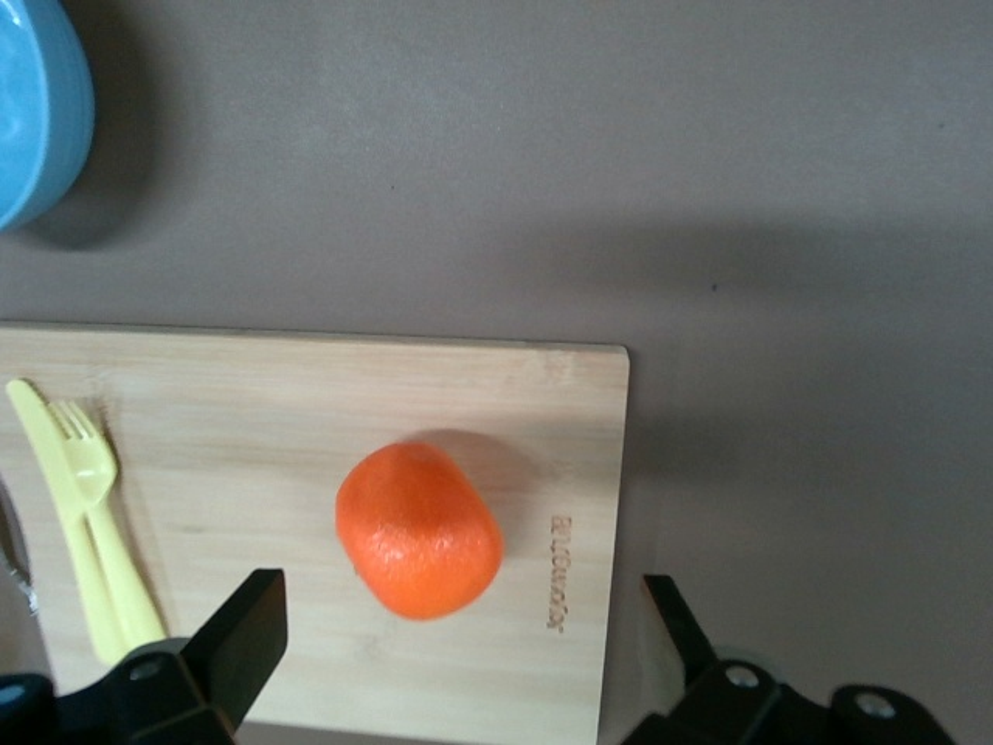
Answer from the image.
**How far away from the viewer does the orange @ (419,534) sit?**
234mm

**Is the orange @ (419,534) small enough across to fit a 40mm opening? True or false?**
false

